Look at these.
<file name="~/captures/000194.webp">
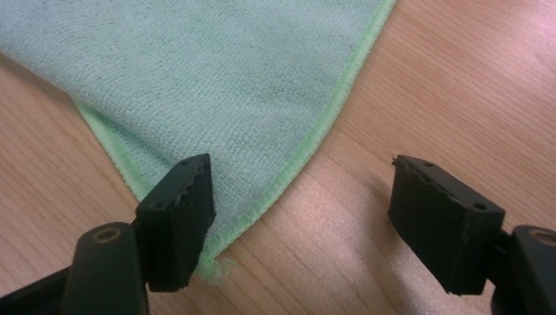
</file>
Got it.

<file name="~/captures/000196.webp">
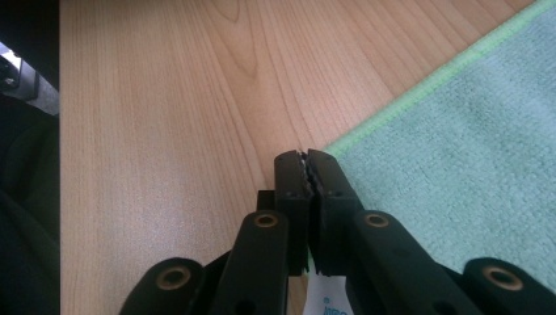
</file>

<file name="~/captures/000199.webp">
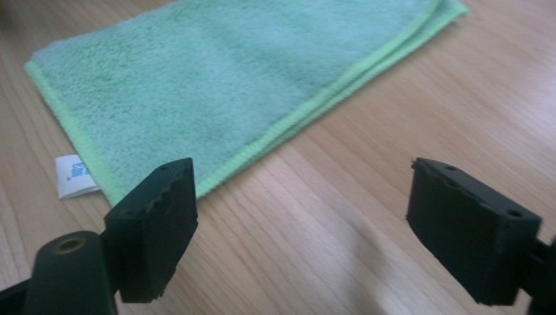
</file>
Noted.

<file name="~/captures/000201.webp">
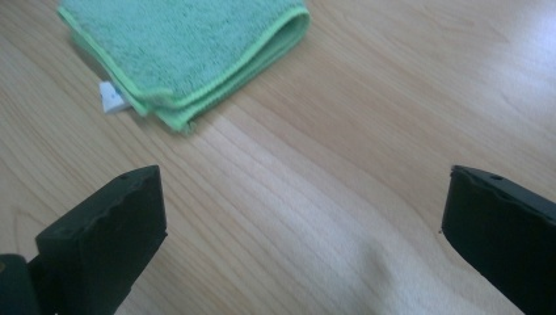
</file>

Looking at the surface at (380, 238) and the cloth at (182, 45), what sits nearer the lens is the surface at (380, 238).
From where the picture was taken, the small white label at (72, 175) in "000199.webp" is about fourteen centimetres away.
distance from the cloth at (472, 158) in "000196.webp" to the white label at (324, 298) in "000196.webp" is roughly eight centimetres
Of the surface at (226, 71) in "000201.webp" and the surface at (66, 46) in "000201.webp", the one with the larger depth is the surface at (66, 46) in "000201.webp".
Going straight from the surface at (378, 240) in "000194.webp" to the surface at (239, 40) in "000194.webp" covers ten centimetres.
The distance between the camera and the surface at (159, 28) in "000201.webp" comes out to eighteen centimetres.
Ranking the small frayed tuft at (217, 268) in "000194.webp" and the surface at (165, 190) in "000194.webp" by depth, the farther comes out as the small frayed tuft at (217, 268) in "000194.webp".
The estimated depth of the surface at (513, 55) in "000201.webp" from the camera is nineteen centimetres.
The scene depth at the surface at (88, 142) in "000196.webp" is fourteen centimetres.
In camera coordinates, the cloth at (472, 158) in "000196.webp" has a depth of eleven centimetres.
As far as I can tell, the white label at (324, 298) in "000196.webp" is eight centimetres from the camera.
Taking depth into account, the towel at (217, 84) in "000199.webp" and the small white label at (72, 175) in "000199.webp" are nine centimetres apart.
